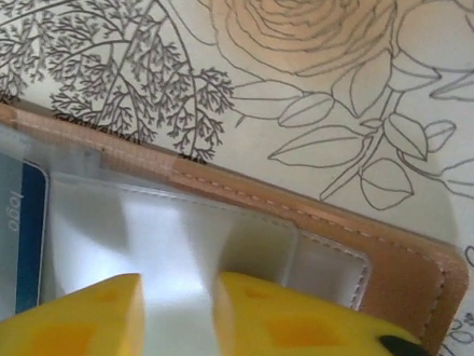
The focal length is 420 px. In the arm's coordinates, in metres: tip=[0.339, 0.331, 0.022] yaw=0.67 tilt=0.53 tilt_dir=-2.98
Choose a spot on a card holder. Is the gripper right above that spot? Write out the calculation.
Card holder: pixel (410, 277)
Spot straight below the gripper: (187, 286)
Gap right in the picture ≈ 0.044 m
Gap up in the picture ≈ 0.011 m
Picture right, in the arm's axes = (cos(yaw), sin(yaw)) = (cos(0.67), sin(0.67)) = (0.784, 0.621)
Picture up, in the arm's axes = (-sin(yaw), cos(yaw)) = (-0.621, 0.784)
Move = gap right × picture right + gap up × picture up = 0.044 × (0.784, 0.621) + 0.011 × (-0.621, 0.784) = (0.028, 0.036) m
New position = tip + move = (0.339, 0.331) + (0.028, 0.036) = (0.367, 0.367) m
Length of the move = √(0.028² + 0.036²) = 0.046 m
Lined up (within 0.02 m)? 0.046 ≥ 0.02, so no
